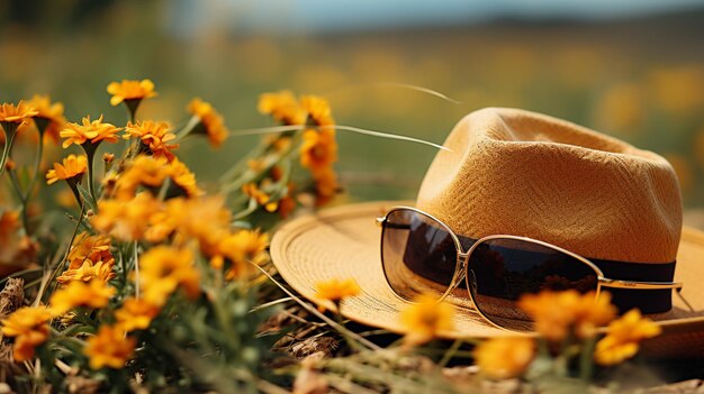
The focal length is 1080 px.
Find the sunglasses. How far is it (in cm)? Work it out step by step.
Location: (485, 267)
Opposite edges: (381, 252), (678, 292)
Size in pixels = √((678 - 381)² + (292 - 252)²) = 300 px
True size ≈ 17.9 cm
Distance from the camera = focal length · true size / size in pixels = 1080 · 17.9 / 300 = 64.4 cm
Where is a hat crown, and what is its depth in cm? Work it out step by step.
Location: (554, 186)
Opposite edges: (433, 162), (680, 216)
Size in pixels = √((680 - 433)² + (216 - 162)²) = 253 px
True size ≈ 14.9 cm
Distance from the camera = focal length · true size / size in pixels = 1080 · 14.9 / 253 = 63.6 cm
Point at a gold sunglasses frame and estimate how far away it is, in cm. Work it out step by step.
Location: (465, 266)
Opposite edges: (381, 244), (685, 300)
Size in pixels = √((685 - 381)² + (300 - 244)²) = 309 px
True size ≈ 18.5 cm
Distance from the camera = focal length · true size / size in pixels = 1080 · 18.5 / 309 = 64.7 cm
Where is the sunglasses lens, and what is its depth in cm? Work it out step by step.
Location: (521, 277)
Opposite edges: (467, 284), (592, 268)
Size in pixels = √((592 - 467)² + (284 - 268)²) = 126 px
True size ≈ 7.4 cm
Distance from the camera = focal length · true size / size in pixels = 1080 · 7.4 / 126 = 63.4 cm
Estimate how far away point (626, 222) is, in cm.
62.5
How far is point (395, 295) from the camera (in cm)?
68.8
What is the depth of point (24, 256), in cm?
76.8
